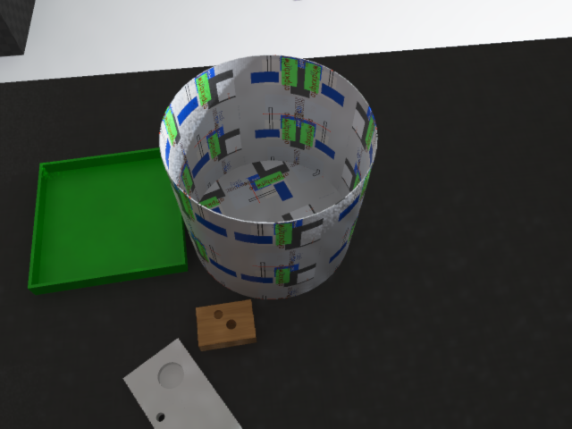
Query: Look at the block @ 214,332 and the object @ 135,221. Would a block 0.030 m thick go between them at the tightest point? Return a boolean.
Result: true
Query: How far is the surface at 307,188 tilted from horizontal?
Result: 0 degrees
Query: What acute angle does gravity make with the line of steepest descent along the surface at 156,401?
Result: 90 degrees
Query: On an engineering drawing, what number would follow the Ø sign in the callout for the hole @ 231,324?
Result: 0.012 m
